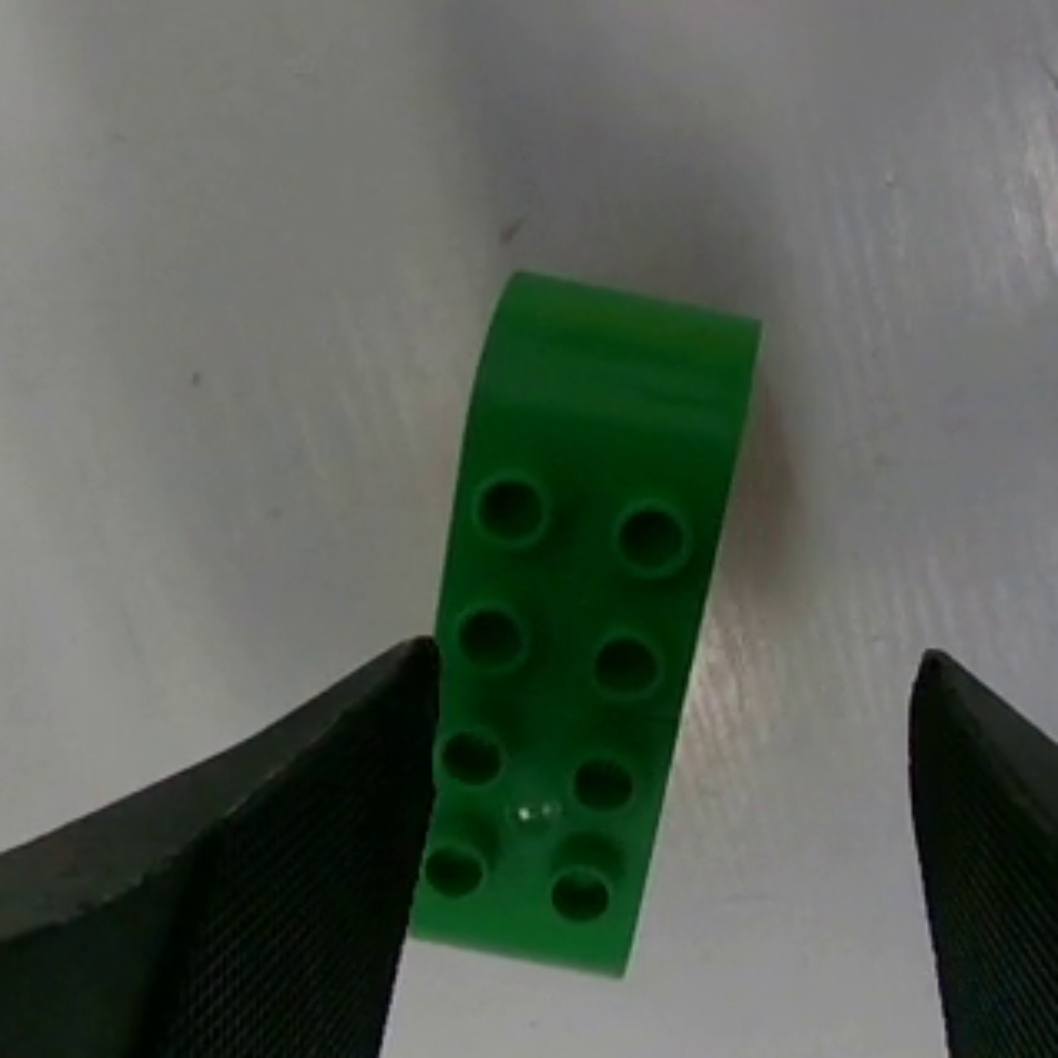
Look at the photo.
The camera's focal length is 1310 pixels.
Teleop here, how wide is the green brick so I can set the jaws? Report lengths in centimetres. Reply in plain English. Answer: It's about 3.0 centimetres across.
length the green brick please
Report lengths in centimetres. Reply in plain English. Answer: That's around 8.4 centimetres.
camera to the green brick distance pls
Report lengths in centimetres. Reply in plain English. Answer: Around 14.8 centimetres.
